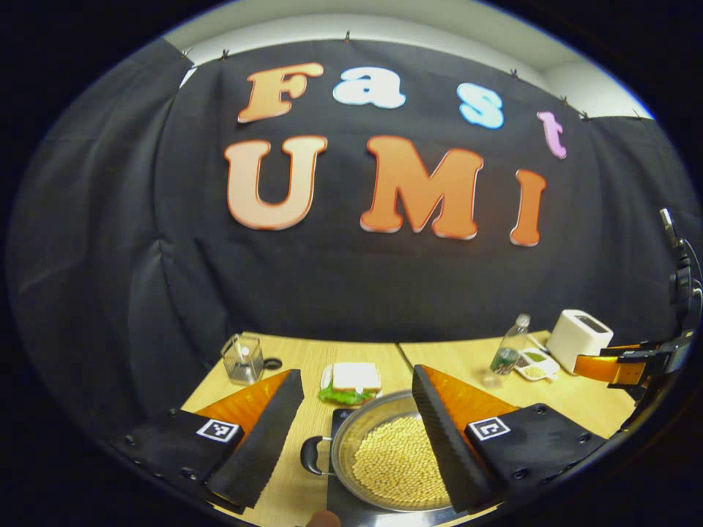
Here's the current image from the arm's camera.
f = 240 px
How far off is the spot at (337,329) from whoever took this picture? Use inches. about 27.0 in
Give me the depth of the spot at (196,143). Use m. about 0.555 m
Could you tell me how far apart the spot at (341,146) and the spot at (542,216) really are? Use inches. about 28.7 in
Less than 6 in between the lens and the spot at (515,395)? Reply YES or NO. NO
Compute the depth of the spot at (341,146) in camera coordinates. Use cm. about 56.6 cm
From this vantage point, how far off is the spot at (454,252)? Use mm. about 636 mm
